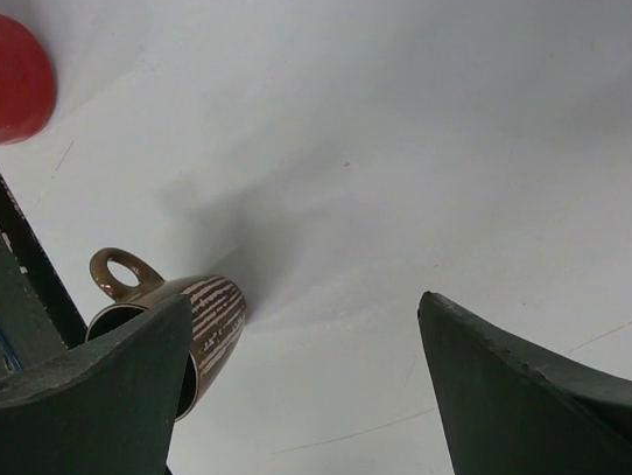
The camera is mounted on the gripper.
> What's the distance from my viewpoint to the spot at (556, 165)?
231 mm
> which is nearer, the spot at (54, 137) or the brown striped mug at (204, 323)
the brown striped mug at (204, 323)
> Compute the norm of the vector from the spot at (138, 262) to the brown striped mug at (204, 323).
56 mm
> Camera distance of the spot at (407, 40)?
238 mm
